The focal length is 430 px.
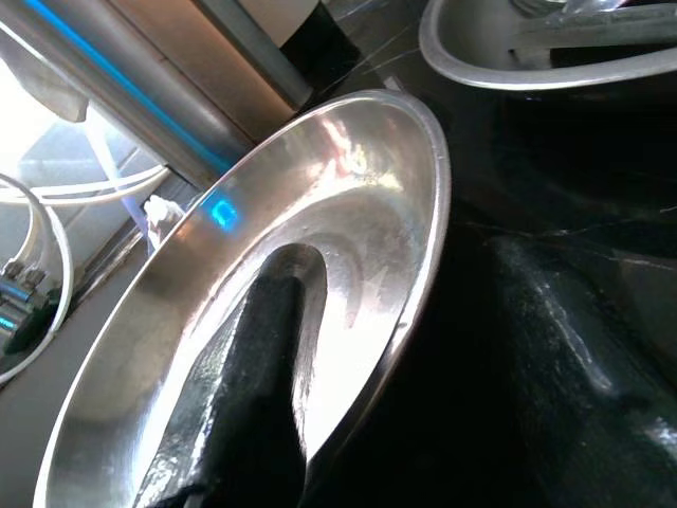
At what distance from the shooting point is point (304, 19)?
0.339 metres

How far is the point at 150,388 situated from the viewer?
201 millimetres

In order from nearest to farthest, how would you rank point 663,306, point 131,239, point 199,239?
point 663,306 < point 199,239 < point 131,239

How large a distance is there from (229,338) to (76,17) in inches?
9.34

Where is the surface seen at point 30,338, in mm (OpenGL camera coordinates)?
(-320, -92, -439)

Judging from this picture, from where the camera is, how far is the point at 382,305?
134 mm

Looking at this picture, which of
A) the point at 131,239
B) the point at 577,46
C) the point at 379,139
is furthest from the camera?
the point at 131,239

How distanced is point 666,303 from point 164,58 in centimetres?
25.2

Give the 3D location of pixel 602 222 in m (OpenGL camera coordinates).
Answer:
(0.066, 0.007, -0.105)

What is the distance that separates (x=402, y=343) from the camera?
0.246 feet

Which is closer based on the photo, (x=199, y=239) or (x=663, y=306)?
(x=663, y=306)

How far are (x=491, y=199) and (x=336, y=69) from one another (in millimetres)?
209

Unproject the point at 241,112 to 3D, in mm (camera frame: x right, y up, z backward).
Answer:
(-59, 84, -259)

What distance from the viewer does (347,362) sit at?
0.130 meters

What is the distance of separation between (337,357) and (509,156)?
8.6 centimetres

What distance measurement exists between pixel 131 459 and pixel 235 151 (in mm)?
178

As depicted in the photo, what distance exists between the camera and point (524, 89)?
0.345ft

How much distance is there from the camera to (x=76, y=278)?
452 mm

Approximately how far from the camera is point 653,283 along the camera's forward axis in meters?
0.087

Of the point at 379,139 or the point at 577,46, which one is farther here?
the point at 379,139

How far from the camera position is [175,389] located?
0.197 metres

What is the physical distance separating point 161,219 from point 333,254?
18.8 centimetres

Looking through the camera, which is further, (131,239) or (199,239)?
(131,239)
